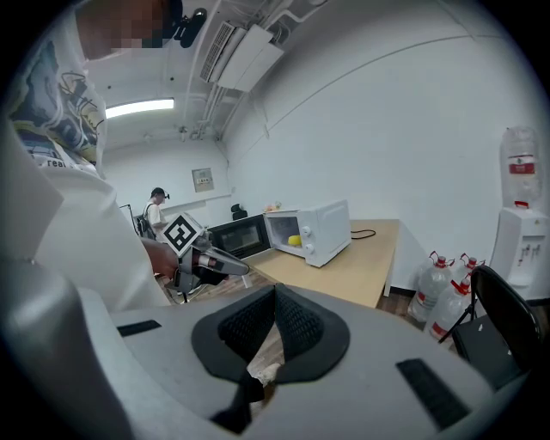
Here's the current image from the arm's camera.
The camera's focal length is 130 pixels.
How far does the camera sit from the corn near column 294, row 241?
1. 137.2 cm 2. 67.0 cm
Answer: 2. 67.0 cm
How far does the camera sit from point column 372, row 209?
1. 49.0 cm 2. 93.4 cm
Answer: 2. 93.4 cm
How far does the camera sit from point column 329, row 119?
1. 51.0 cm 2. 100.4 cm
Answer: 2. 100.4 cm
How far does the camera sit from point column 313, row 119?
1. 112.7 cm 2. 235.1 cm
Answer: 1. 112.7 cm
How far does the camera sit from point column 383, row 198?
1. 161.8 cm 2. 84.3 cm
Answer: 2. 84.3 cm
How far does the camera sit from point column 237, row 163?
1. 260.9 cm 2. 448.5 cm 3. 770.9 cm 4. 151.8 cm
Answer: 1. 260.9 cm
